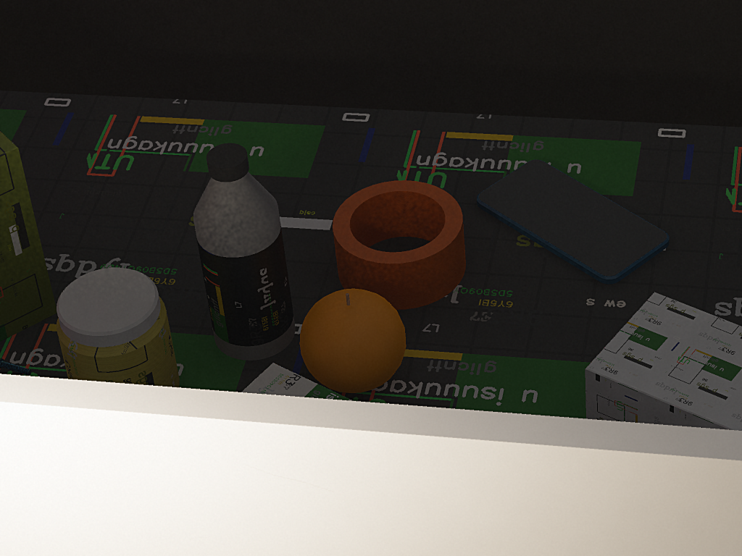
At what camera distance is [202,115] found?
192.0 centimetres

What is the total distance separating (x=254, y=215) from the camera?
1.594 meters

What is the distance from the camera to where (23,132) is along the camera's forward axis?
192.3cm

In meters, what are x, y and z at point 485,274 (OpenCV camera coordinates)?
(0.092, -0.003, 1.727)

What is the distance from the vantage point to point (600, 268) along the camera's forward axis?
67.25 inches

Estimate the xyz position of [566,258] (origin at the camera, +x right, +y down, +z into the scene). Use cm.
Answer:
(15.6, -1.6, 172.7)

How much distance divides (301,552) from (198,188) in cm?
74.8

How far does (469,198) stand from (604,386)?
1.003ft

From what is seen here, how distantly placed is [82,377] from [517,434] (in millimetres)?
615

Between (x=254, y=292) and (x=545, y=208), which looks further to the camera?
(x=545, y=208)

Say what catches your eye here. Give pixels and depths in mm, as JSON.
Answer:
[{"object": "bolt", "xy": [14, 367], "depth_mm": 1681}, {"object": "jar", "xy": [116, 330], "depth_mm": 1567}]

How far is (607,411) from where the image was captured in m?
1.561

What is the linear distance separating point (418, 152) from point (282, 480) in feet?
2.583

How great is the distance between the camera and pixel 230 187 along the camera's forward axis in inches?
62.39

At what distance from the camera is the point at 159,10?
2.228m

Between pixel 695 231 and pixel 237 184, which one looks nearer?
pixel 237 184

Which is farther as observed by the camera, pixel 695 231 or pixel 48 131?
pixel 48 131

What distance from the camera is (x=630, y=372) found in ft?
5.053
